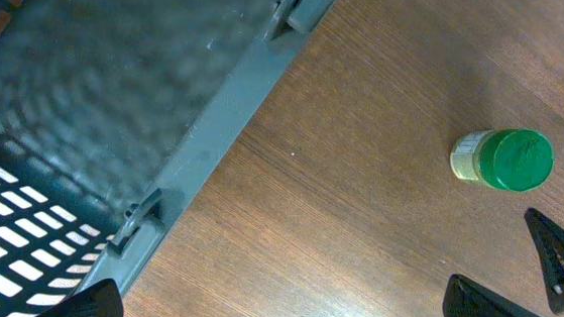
Do you know how far the fingertips are from the green-lidded jar at (502, 159)? (in mm) Tell me briefly.
The straight-line distance between the gripper tips and the green-lidded jar at (502, 159) is 336 millimetres.
